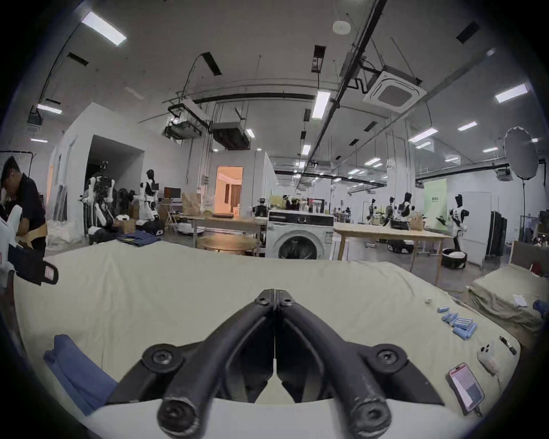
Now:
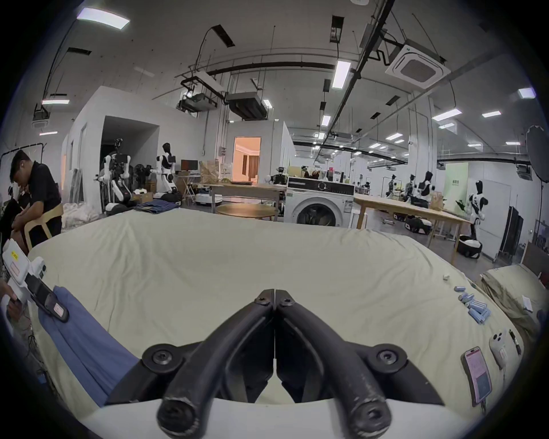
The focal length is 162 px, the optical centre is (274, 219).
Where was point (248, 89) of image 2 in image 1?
[232, 119]
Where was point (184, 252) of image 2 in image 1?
[168, 292]
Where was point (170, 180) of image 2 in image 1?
[152, 207]
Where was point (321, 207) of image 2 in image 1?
[302, 239]
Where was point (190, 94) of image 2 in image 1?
[175, 121]
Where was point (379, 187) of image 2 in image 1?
[359, 211]
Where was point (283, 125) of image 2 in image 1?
[265, 154]
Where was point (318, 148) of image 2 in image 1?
[299, 177]
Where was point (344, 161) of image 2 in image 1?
[325, 188]
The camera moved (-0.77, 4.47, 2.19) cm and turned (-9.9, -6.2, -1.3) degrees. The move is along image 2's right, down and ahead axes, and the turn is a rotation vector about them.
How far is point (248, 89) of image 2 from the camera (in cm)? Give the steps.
Same point in image 1: (232, 119)
Lens distortion: too large to triangulate
Depth by eye: about 576.5 cm
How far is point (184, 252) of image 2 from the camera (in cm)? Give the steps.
Same point in image 1: (168, 292)
Lens distortion: too large to triangulate
Depth by eye: about 48.8 cm
